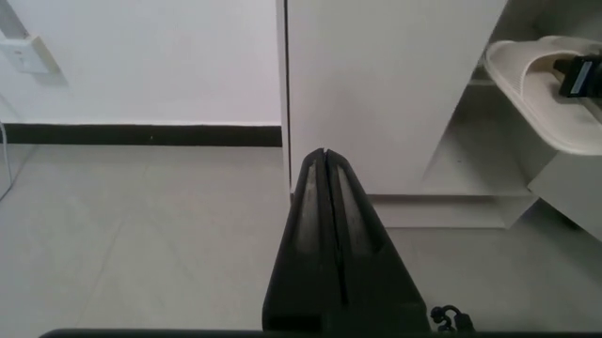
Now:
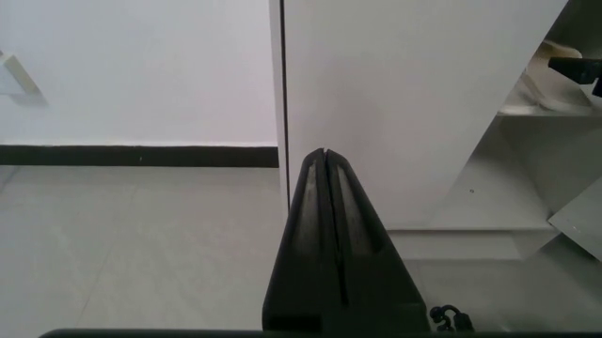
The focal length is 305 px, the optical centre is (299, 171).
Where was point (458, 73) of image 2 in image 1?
[437, 39]
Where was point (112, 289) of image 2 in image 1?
[128, 253]
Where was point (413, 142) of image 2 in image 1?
[401, 104]
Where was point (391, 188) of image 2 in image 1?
[383, 150]
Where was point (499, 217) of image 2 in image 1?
[481, 184]
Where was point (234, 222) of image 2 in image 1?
[240, 195]
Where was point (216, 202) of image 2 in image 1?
[223, 177]
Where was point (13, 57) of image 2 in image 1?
[38, 38]
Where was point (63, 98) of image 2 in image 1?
[82, 78]
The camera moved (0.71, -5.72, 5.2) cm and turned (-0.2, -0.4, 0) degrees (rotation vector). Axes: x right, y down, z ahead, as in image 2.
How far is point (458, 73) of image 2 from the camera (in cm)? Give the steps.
Same point in image 1: (437, 39)
Lens distortion: small
Without the rotation = (437, 39) rotated by (0.2, 0.4, 0) degrees = (440, 37)
Disparity in y = 37 − 73 = -36 px
Pixels from centre = 37 − 171 = -134 px
Depth = (focal length × move down − pixels from centre × move ahead) / disparity = (305 × (-5.72) − (-134) × 5.2) / (-36) = (-1744.6 − (-696.8)) / (-36) = -1047.8 / (-36) = 29.1 cm
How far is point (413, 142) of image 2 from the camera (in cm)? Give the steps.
Same point in image 1: (401, 104)
Lens distortion: small
Without the rotation = (401, 104) rotated by (0.2, 0.4, 0) degrees = (403, 103)
Disparity in y = 103 − 142 = -39 px
Pixels from centre = 103 − 171 = -68 px
Depth = (focal length × move down − pixels from centre × move ahead) / disparity = (305 × (-5.72) − (-68) × 5.2) / (-39) = (-1744.6 − (-353.6)) / (-39) = -1391 / (-39) = 35.7 cm
